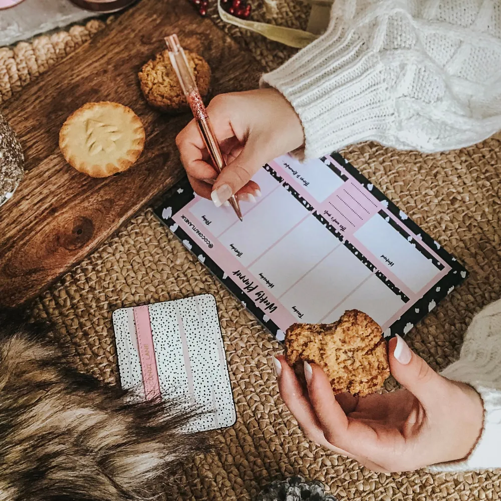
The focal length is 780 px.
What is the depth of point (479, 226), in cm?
64.3
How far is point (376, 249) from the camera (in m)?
0.633
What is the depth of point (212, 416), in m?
0.608
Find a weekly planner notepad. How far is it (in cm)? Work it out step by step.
Position in the image: (315, 249)
Edges: (155, 211), (463, 279)
Size in the image = √((463 - 155)² + (279 - 211)²) = 315 px
Real size ≈ 25.5 cm
Depth = focal length × real size / size in the image = 780 × 25.5 / 315 = 63.1 cm
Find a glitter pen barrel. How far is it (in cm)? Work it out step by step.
Position in the image: (198, 108)
Edges: (169, 36), (241, 219)
Size in the image = √((241 - 169)² + (219 - 36)²) = 197 px
Real size ≈ 14.7 cm
Depth = focal length × real size / size in the image = 780 × 14.7 / 197 = 58.2 cm
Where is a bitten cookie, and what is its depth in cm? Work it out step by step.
Position in the image: (342, 351)
Edges: (285, 336), (388, 364)
Size in the image = √((388 - 285)² + (364 - 336)²) = 107 px
Real size ≈ 7.1 cm
Depth = focal length × real size / size in the image = 780 × 7.1 / 107 = 51.8 cm
